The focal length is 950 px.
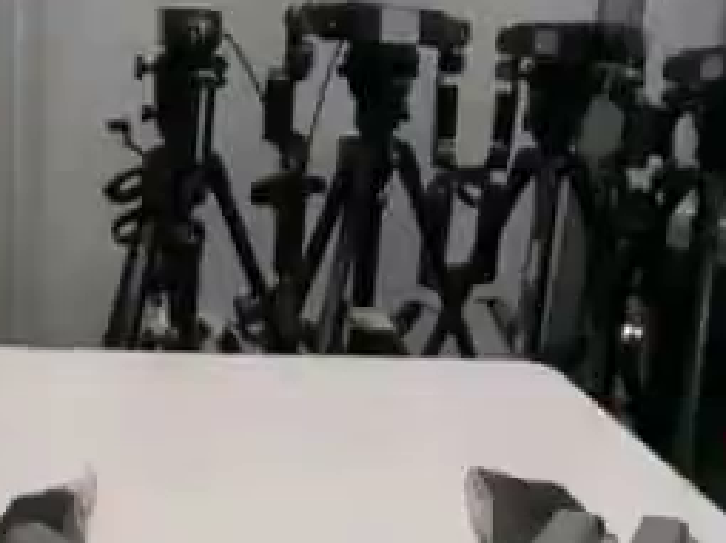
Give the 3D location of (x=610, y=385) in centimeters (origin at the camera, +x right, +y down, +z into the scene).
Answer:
(32.6, 15.3, 129.2)

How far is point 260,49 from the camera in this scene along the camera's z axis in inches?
65.20

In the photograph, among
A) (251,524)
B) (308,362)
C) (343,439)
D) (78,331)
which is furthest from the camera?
(78,331)

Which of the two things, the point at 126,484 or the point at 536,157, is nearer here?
the point at 126,484

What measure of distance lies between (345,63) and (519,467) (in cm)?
85.1

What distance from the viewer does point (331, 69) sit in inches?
60.99

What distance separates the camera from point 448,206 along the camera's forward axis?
1.428 metres

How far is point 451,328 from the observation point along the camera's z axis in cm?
138.9

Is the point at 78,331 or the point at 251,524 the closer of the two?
the point at 251,524

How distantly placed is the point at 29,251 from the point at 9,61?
333 mm

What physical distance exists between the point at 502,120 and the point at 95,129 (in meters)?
0.675

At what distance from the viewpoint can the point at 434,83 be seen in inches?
58.05

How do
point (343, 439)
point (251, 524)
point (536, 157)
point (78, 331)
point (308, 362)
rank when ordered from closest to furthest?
1. point (251, 524)
2. point (343, 439)
3. point (308, 362)
4. point (536, 157)
5. point (78, 331)

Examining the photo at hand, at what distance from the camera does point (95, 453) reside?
519 millimetres

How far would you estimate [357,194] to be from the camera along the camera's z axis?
1.276m

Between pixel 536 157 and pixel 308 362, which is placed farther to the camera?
pixel 536 157

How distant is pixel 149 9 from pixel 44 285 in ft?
1.652

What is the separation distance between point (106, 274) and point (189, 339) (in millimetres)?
563

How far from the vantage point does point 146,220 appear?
1.100 meters

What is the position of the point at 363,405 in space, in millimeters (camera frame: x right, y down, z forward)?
(-2, 90, 636)

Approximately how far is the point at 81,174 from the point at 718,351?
3.417 feet

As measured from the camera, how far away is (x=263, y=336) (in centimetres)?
124.4

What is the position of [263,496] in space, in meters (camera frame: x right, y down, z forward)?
(-0.053, 0.118, 0.489)
